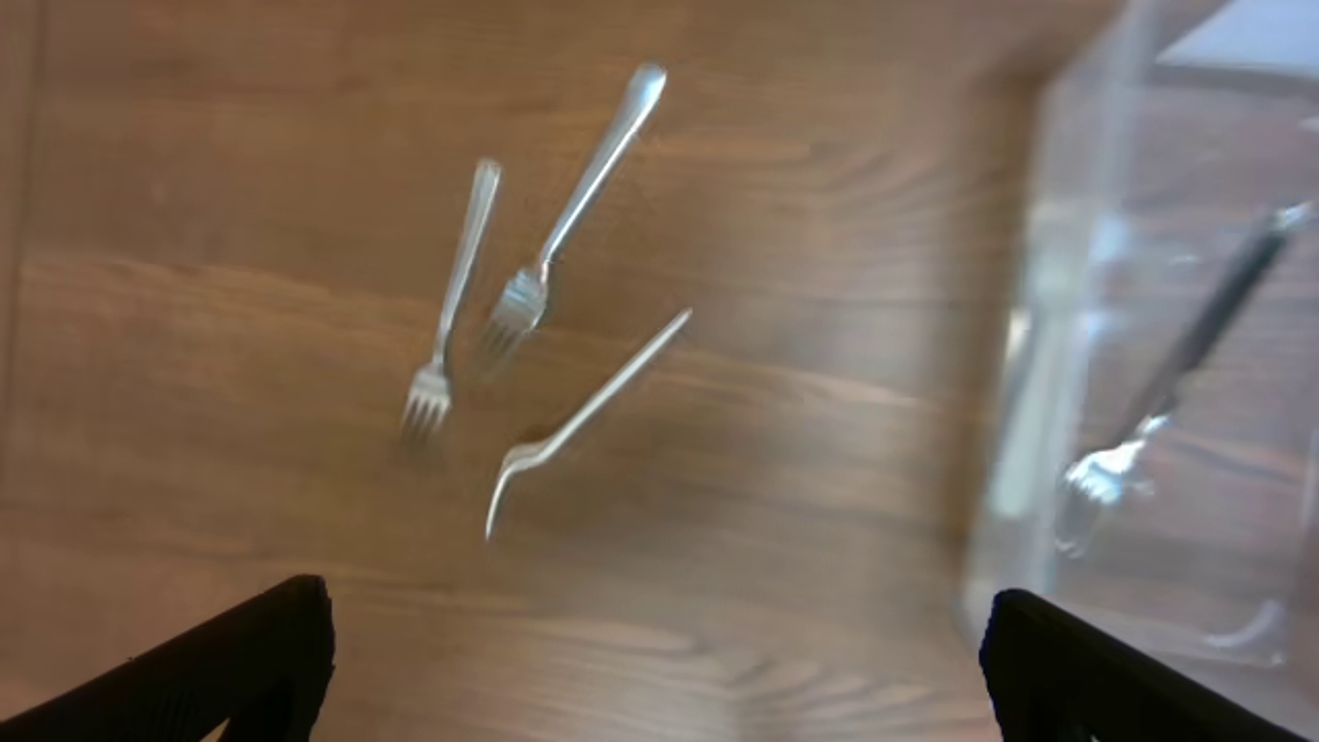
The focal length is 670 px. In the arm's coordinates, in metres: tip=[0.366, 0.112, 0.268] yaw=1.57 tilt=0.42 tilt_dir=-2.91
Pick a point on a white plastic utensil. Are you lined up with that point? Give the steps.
White plastic utensil: at (609, 392)
Where the gripper would land: (710, 411)
Offset right in the image ~ -0.057 m
Offset up in the image ~ 0.010 m
Image right, in the arm's axes = (cos(yaw), sin(yaw)) = (cos(1.57), sin(1.57)) = (0.001, 1.000)
Image up, in the arm's axes = (-sin(yaw), cos(yaw)) = (-1.000, 0.001)
Move = offset right * image right + offset up * image up = -0.057 * (0.001, 1.000) + 0.010 * (-1.000, 0.001) = (-0.010, -0.057) m
Goal = tip + move = (0.366, 0.112) + (-0.010, -0.057) = (0.356, 0.055) m
Distance to move = sqrt((-0.010)**2 + (-0.057)**2) = 0.058 m
Lined up (within 0.02 m)? 0.058 >= 0.02, so no
